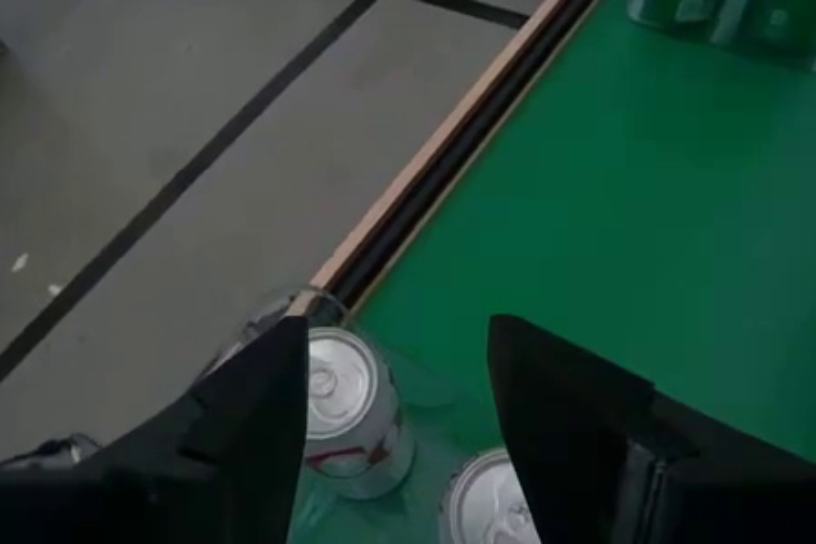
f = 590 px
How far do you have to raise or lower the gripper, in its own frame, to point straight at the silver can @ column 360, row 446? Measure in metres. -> 0.124 m down
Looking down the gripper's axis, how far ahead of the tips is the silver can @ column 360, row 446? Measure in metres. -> about 0.125 m
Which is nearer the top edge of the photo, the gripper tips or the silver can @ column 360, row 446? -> the gripper tips
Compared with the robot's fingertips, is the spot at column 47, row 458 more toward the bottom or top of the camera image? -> bottom
